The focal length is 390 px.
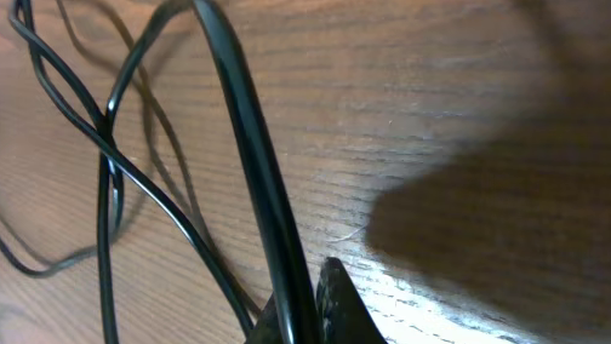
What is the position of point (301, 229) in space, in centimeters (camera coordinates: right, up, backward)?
(-0.1, -1.8, -12.2)

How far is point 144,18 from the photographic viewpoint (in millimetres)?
155

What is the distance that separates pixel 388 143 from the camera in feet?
0.334

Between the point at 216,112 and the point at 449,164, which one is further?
the point at 216,112

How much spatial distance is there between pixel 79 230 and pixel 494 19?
0.714 feet

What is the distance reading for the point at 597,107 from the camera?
0.076 metres

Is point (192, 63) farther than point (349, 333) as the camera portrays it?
Yes

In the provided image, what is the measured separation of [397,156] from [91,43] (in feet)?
0.520

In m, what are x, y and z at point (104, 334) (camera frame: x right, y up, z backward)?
(-0.103, -0.084, -0.203)

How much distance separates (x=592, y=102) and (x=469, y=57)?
25mm

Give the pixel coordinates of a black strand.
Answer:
(241, 99)

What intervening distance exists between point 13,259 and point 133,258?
0.162 meters

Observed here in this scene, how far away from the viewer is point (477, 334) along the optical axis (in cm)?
9.5

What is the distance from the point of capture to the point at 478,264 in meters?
0.093

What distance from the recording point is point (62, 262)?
0.759ft

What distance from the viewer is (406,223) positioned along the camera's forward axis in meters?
0.102

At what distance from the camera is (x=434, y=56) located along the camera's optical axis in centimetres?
9.2

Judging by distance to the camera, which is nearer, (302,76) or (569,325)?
(569,325)
